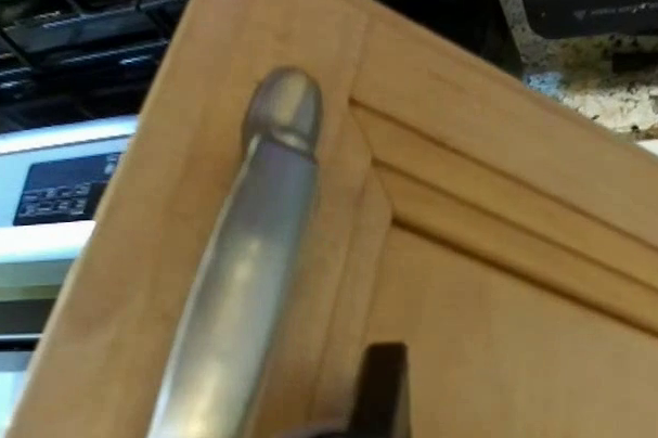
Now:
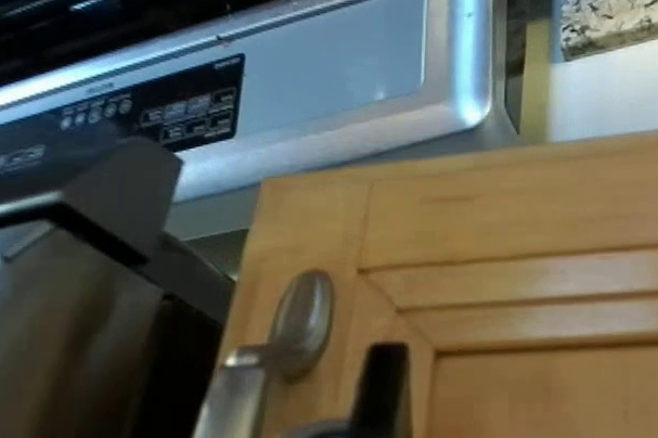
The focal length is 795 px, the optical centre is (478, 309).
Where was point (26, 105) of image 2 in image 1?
[75, 148]
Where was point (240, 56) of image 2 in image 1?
hidden
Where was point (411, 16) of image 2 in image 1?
hidden
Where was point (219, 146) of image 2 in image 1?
hidden
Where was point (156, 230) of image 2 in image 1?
hidden
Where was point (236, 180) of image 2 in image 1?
hidden
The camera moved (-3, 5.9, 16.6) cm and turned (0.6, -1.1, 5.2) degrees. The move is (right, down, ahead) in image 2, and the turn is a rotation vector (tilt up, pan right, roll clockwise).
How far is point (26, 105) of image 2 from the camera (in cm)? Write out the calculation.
In image 1: (75, 148)
Lens distortion: small
With the camera's turn undone = (75, 148) rotated by (-0.6, 1.1, -5.2) degrees = (82, 194)
Shift in y = 194 - 105 = 89 px
Pixels from centre = 194 - 309 = -115 px
Depth = (focal length * move down - pixels from centre * move ahead) / shift = (795 * 5.9 - (-115) * 16.6) / 89 = (4690.5 - (-1909)) / 89 = 6599.5 / 89 = 74.2 cm
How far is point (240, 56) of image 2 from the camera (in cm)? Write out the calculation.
In image 1: hidden, so can't triangulate
Depth by eye ~ 65.1 cm
